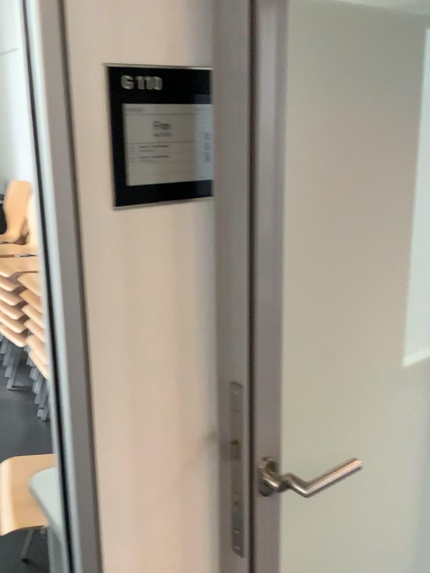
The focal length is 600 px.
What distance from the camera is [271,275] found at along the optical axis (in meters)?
0.94

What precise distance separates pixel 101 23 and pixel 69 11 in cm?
5

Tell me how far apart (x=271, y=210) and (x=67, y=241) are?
314mm

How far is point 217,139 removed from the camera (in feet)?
2.99

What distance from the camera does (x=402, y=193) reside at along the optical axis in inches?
53.1

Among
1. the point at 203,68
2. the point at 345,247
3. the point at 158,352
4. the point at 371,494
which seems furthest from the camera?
the point at 371,494

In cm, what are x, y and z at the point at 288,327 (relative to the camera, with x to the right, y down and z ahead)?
(15, 8, 124)

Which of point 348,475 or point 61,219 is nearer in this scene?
point 61,219

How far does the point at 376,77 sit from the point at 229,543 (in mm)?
948

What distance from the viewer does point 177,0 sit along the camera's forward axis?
36.5 inches

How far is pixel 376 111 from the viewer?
49.4 inches

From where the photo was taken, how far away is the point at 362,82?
1.21 metres

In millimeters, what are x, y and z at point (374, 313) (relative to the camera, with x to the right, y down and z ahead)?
(361, 60, 1385)

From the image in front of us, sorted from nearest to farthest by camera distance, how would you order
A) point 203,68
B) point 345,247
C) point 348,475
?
1. point 203,68
2. point 348,475
3. point 345,247

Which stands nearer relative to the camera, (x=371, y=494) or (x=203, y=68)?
(x=203, y=68)

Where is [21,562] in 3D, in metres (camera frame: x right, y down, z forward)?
(-0.74, 1.05, 2.31)

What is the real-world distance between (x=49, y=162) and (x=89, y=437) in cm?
46

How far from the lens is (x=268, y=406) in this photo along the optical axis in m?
0.98

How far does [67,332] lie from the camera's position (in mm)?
952

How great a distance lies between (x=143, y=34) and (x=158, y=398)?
60cm

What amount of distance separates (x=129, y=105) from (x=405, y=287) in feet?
2.70

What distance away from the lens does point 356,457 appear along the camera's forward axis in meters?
1.44

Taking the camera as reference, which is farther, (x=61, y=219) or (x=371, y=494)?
(x=371, y=494)
